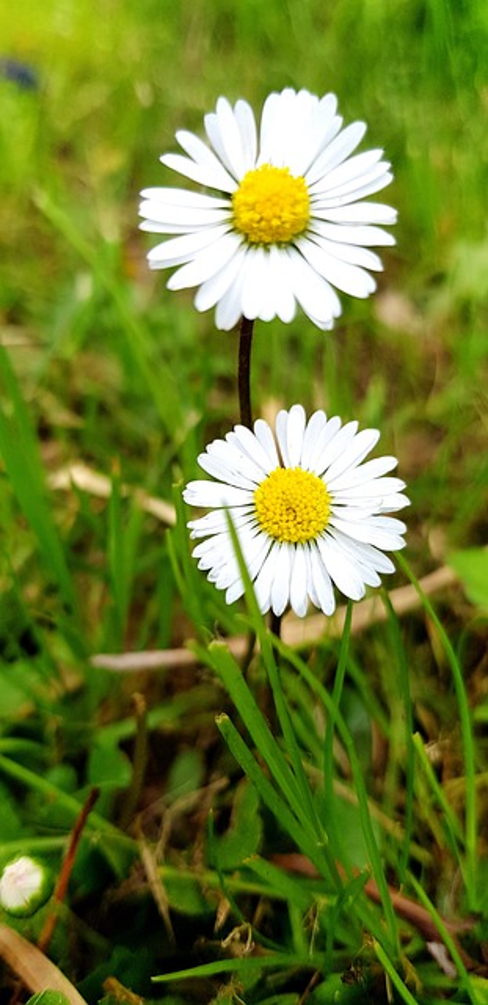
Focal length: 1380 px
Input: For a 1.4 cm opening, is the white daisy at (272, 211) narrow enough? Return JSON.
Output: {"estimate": false}
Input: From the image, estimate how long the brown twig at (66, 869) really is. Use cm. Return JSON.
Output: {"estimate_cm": 1.7}
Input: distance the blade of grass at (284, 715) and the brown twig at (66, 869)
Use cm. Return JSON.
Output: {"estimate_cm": 3.2}
